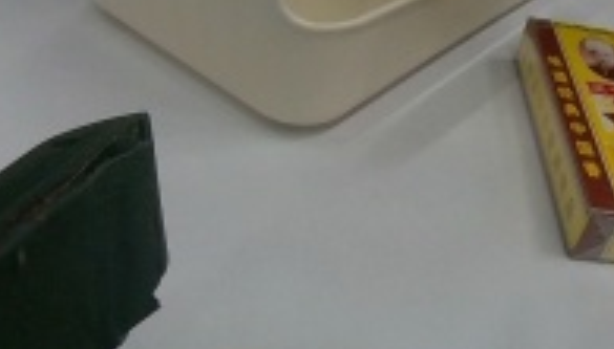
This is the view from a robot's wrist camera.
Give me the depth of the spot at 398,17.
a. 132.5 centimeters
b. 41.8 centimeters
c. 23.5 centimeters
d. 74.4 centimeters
c
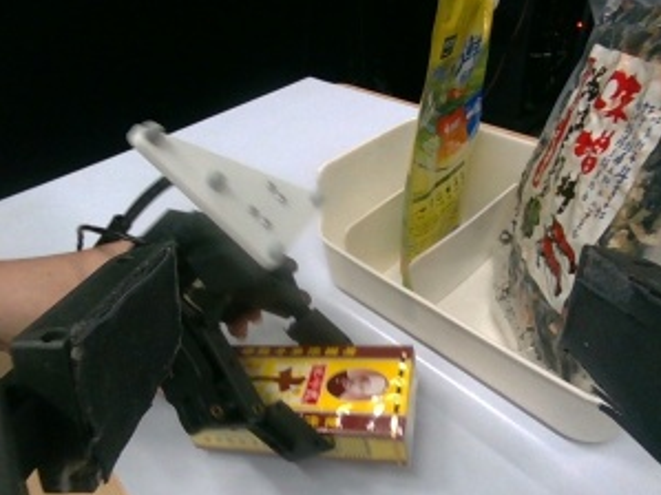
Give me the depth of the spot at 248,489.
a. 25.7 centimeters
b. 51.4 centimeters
a
